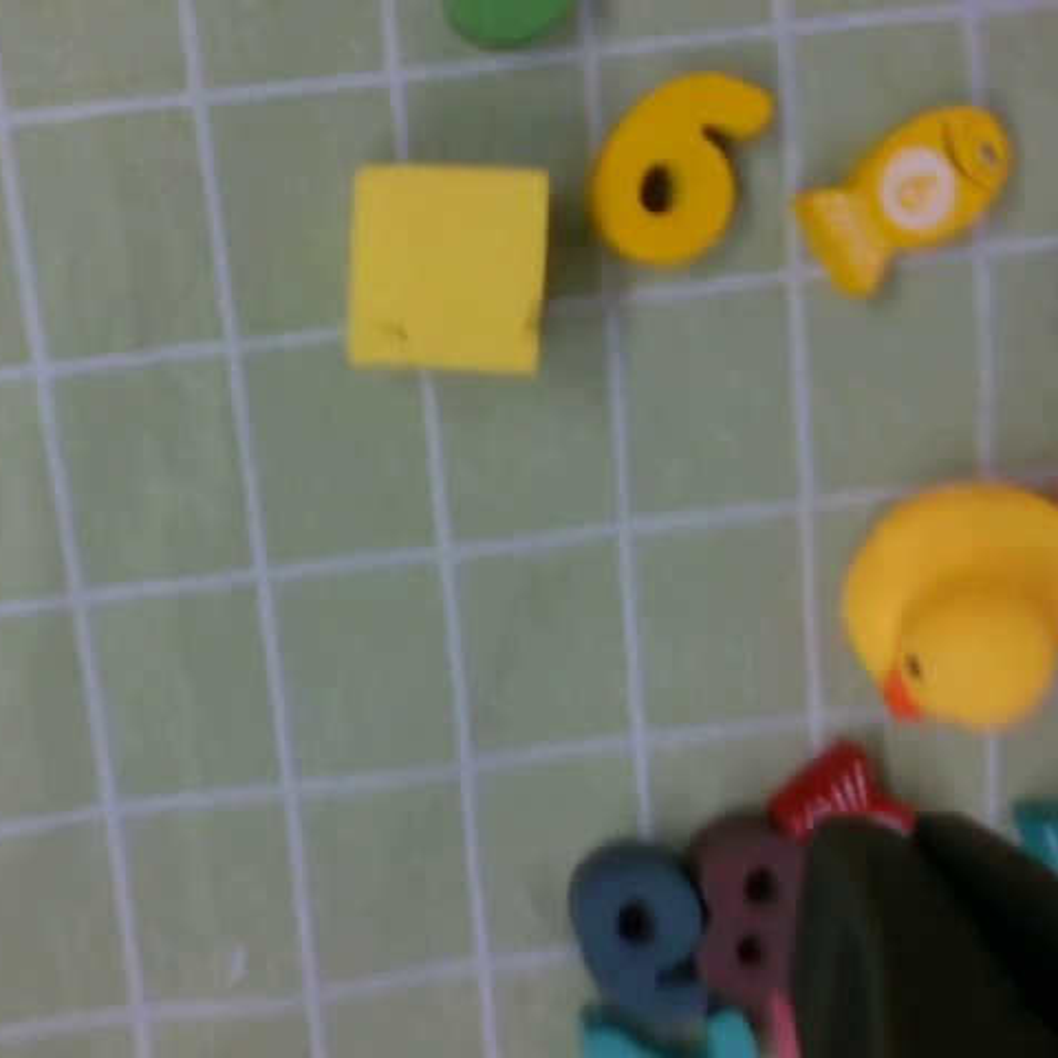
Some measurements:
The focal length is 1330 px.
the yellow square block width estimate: 4 centimetres
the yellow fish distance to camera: 27 centimetres
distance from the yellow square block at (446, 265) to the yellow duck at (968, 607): 13 centimetres
